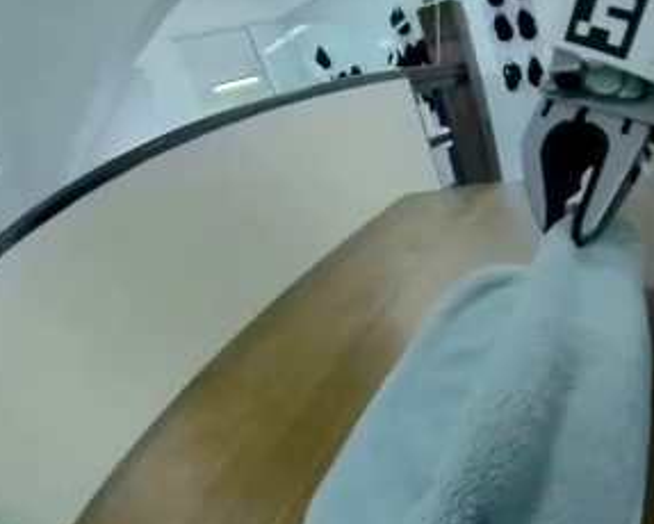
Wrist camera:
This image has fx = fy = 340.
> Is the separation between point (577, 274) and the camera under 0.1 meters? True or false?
False
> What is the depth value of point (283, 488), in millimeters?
I'd estimate 211 millimeters.
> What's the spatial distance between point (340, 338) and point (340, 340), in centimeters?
0.3 centimeters
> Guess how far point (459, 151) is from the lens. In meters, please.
The depth is 1.223 meters.
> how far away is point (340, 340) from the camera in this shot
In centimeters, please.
35.2 centimeters from the camera.
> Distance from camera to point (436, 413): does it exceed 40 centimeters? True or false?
False
